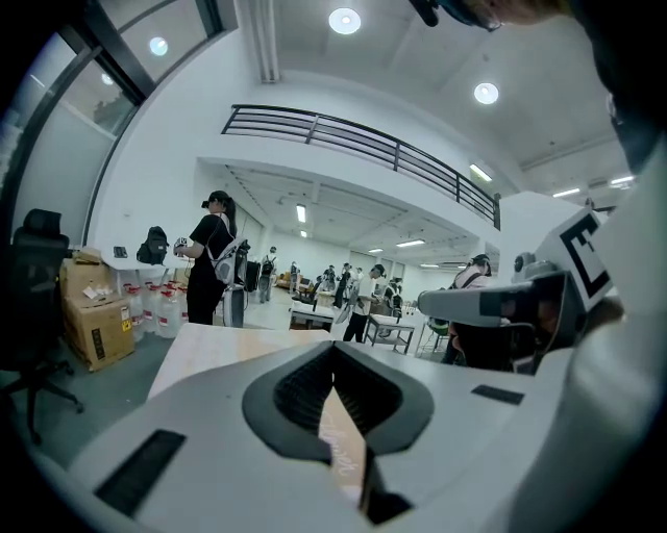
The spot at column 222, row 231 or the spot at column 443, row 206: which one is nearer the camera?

spot at column 222, row 231

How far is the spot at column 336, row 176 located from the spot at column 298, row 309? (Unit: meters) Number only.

2.12

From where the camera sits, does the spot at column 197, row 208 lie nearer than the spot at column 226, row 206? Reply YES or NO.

NO

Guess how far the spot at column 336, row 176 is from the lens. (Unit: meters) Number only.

2.33

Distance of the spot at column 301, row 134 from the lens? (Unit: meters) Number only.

2.33

